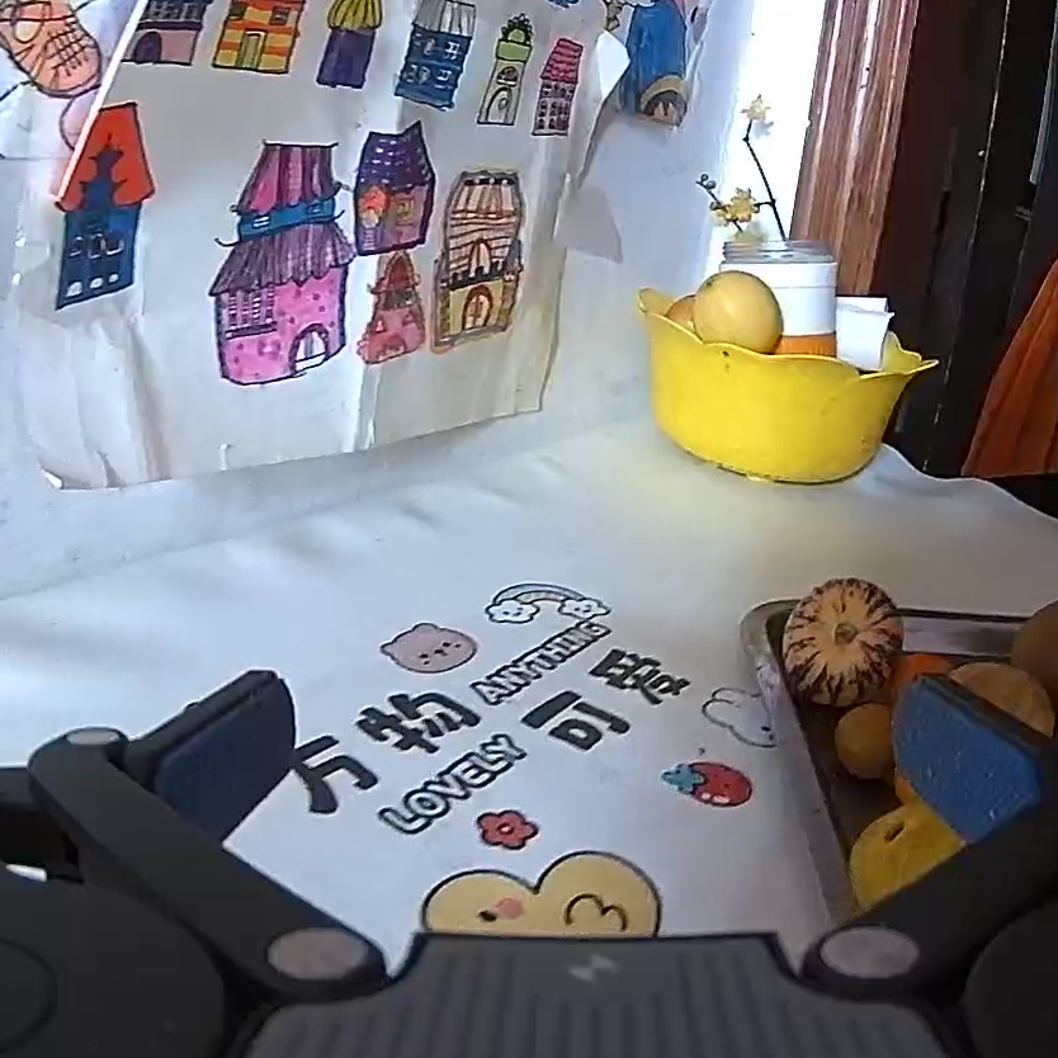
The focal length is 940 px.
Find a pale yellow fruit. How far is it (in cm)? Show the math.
Pixel: (736, 308)
Opposite edges: (692, 300), (782, 318)
Apparent size = √((782 − 692)² + (318 − 300)²) = 92 px
Actual size ≈ 5.7 cm
Depth = focal length × actual size ÷ apparent size = 940 × 5.7 ÷ 92 = 58.2 cm
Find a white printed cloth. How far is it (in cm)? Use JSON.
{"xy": [459, 587], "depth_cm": 42.1}
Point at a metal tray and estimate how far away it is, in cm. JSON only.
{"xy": [761, 632], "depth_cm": 40.0}
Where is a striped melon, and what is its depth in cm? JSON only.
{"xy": [842, 641], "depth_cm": 35.4}
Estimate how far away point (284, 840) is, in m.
0.246
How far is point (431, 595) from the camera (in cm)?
40.9
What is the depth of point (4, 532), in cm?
32.4
